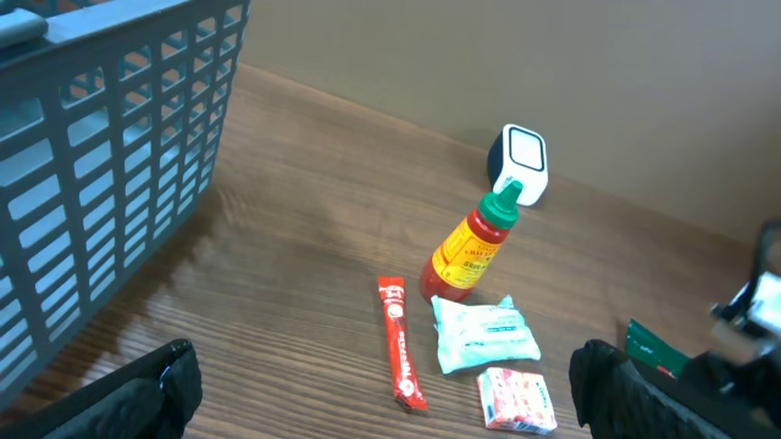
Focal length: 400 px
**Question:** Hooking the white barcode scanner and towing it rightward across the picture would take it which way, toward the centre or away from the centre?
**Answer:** Away from the centre

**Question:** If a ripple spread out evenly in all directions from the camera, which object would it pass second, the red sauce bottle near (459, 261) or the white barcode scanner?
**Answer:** The white barcode scanner

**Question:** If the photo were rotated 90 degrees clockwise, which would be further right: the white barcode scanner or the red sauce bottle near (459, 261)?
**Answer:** The white barcode scanner

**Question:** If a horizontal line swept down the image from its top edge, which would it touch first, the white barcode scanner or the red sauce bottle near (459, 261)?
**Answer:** The white barcode scanner

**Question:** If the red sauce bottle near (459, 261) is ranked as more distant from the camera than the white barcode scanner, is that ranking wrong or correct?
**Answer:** Wrong

